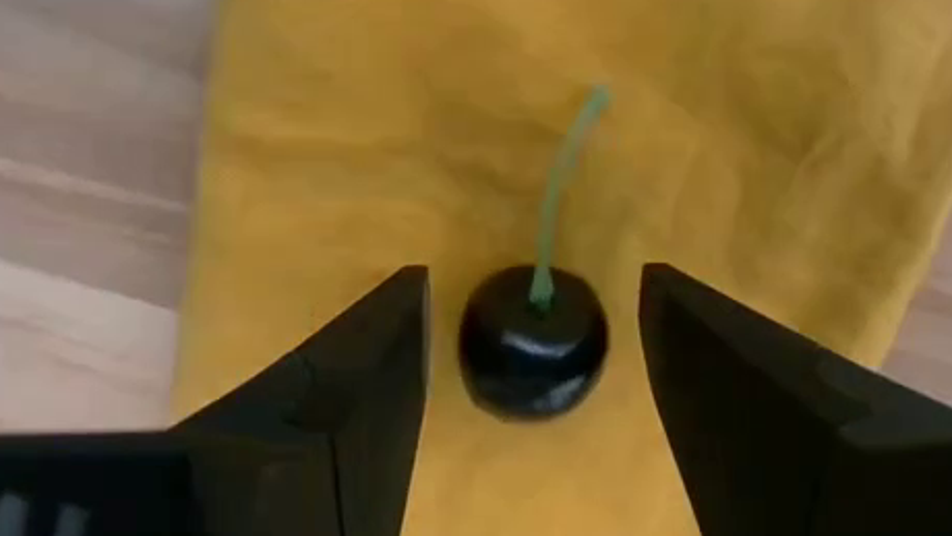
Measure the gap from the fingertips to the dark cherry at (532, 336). 0.3 in.
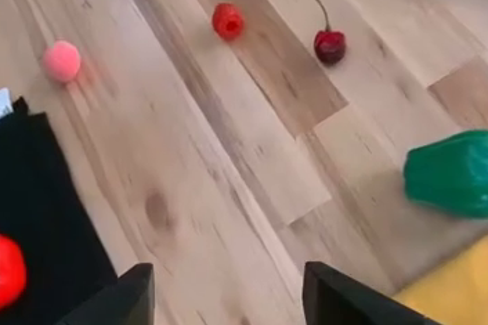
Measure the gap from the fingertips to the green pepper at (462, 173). 7.3 in.
